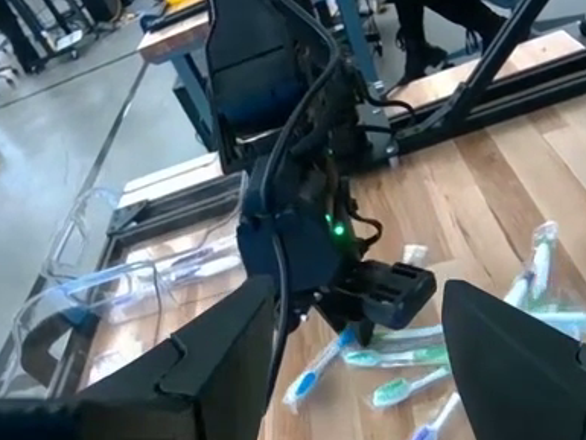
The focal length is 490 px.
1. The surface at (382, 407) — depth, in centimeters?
41.3 cm
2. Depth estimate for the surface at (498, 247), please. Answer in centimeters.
49.1 cm
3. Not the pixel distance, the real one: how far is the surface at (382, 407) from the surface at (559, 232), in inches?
9.7 in
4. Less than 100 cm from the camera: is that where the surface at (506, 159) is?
yes
